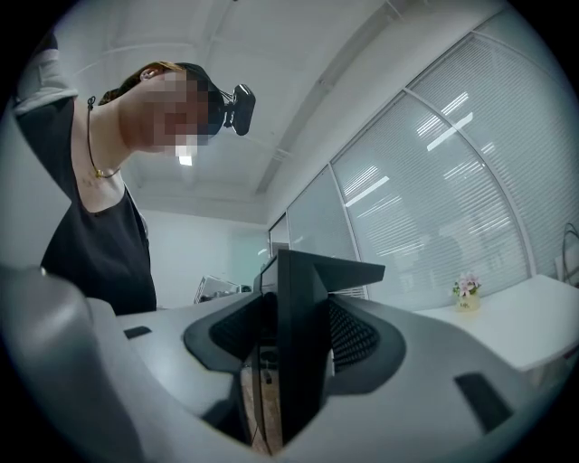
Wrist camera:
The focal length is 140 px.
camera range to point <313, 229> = 1.59 m
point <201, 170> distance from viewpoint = 2.55 m
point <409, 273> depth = 0.68 m
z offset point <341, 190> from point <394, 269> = 0.50 m
